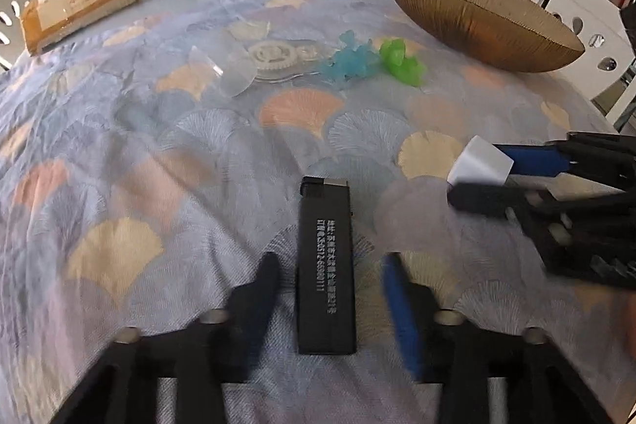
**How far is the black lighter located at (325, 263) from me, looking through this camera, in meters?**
0.117 meters.

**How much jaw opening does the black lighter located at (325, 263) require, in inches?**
0.9 inches.

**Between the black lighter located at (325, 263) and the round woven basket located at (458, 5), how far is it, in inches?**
8.8 inches.

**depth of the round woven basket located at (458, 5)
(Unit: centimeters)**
20.0 centimeters.

